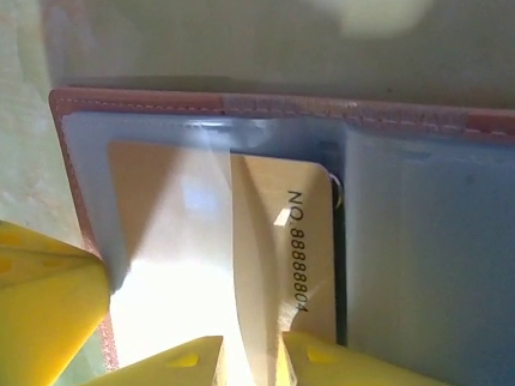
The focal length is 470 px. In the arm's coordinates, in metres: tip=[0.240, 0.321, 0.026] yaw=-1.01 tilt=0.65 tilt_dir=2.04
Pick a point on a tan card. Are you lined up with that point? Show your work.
Tan card: pixel (278, 246)
Spot straight below the gripper: (269, 340)
Offset right in the image ~ 0.002 m
Offset up in the image ~ 0.024 m
Image right, in the arm's axes = (cos(yaw), sin(yaw)) = (cos(-1.01), sin(-1.01)) = (0.532, -0.847)
Image up, in the arm's axes = (-sin(yaw), cos(yaw)) = (0.847, 0.532)
Move = offset right * image right + offset up * image up = 0.002 * (0.532, -0.847) + 0.024 * (0.847, 0.532) = (0.021, 0.011) m
Goal = tip + move = (0.240, 0.321) + (0.021, 0.011) = (0.261, 0.332) m
Distance to move = sqrt(0.021**2 + 0.011**2) = 0.024 m
Lined up (within 0.02 m)? 0.024 >= 0.02, so no
